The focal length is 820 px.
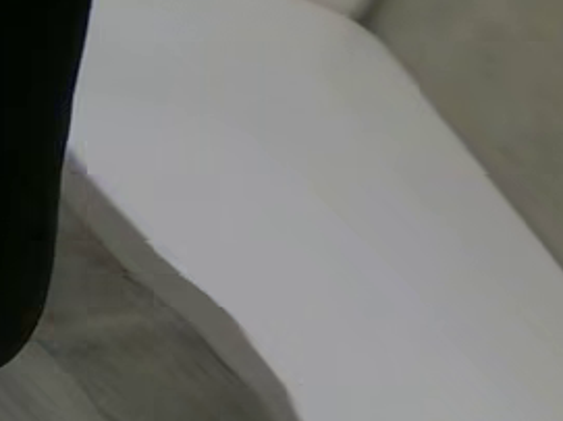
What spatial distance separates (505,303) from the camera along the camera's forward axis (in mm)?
582

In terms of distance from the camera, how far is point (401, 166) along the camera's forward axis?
2.243ft

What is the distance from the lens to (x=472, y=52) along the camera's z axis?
2.688 feet

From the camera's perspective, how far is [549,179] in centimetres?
71.6

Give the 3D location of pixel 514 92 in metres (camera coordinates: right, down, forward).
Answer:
(0.222, -0.114, 0.768)

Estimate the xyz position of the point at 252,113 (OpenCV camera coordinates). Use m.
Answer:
(-0.019, -0.071, 0.619)

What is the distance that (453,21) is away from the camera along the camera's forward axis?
84.7 cm

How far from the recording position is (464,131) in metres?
0.805

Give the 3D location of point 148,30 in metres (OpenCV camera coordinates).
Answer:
(-0.095, -0.132, 0.634)

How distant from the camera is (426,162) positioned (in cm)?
71.5

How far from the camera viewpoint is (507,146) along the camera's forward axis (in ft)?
2.495

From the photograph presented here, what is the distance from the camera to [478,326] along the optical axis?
1.761ft
